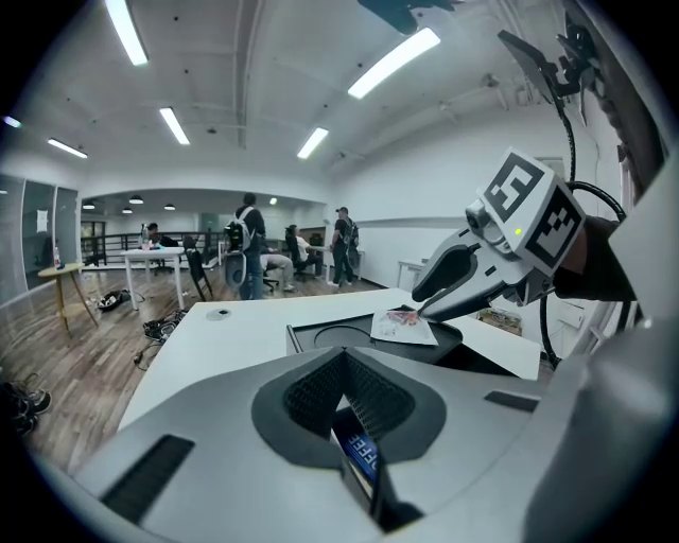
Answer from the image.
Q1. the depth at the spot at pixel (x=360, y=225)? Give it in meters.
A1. 3.740 m

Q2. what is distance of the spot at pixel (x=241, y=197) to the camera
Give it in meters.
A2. 3.742 m

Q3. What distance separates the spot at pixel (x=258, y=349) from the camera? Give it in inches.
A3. 10.2 in

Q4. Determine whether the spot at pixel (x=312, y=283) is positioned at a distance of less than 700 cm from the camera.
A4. yes

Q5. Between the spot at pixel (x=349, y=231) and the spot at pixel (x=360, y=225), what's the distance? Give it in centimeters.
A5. 88.7 cm

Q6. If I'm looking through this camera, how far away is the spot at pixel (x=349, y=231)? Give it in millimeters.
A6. 2978 mm

